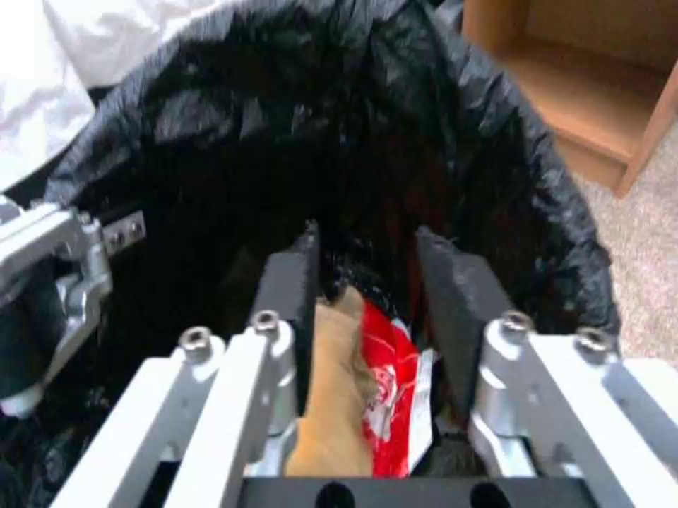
Q: how far away is the red snack packet seen at (389,394) from the camera in this shot
Give it in inches. Leave out the unit.
A: 11.5
Q: What distance separates the spot at (559,225) from the camera? Give it in inches. Leave out the unit.
A: 5.4
Q: the depth at the spot at (152,21)? Give it in inches. Leave out the unit.
A: 15.6
Q: Compute the depth difference, the spot at (648,281) minus the spot at (31,283). Give it in inches. Leave out the unit.
A: 17.6
Q: Is the spot at (18,144) nearer to the point the photo was taken from than the spot at (51,228)?
A: nope
Q: Please tell me the depth of the spot at (645,110) as seen from the camera. Give it in inches. Leave out the unit.
A: 27.3
